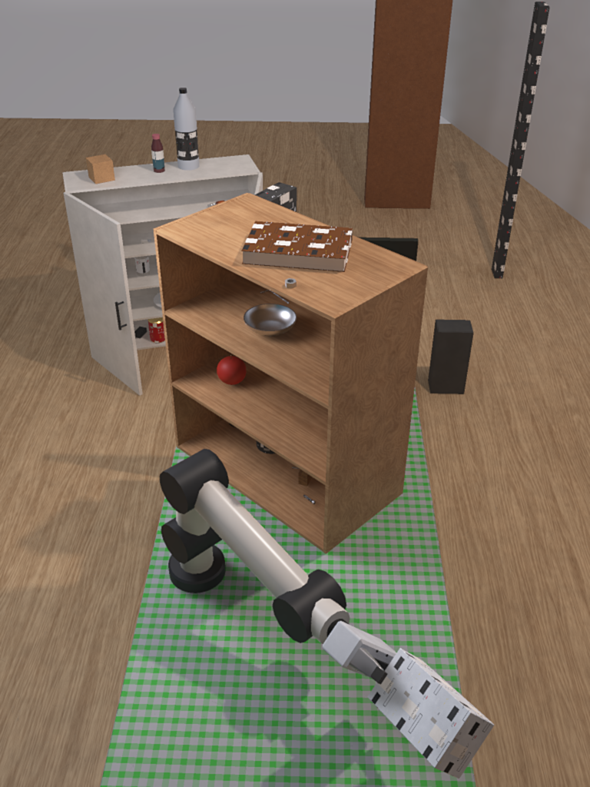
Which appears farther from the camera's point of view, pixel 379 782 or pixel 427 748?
pixel 379 782

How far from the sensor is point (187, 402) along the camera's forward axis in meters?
2.020

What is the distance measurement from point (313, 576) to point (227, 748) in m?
0.328

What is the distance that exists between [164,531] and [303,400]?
0.453 meters

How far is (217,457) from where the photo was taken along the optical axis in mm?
1562

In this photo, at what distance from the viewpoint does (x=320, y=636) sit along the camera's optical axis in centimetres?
140.5

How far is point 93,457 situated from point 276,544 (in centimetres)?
172.7

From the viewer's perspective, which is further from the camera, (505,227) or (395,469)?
(505,227)

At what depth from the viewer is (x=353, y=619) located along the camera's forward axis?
5.408ft

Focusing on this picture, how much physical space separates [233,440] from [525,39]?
4.005 meters

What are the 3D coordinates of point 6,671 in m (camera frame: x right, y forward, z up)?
(-0.816, 2.327, -0.786)

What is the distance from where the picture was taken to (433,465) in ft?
9.977

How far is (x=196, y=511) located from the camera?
1579mm

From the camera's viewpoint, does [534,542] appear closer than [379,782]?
No

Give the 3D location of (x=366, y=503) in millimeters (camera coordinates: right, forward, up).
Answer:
(158, 1824, -243)

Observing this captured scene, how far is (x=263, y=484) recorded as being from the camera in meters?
1.952

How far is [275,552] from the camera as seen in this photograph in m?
1.481
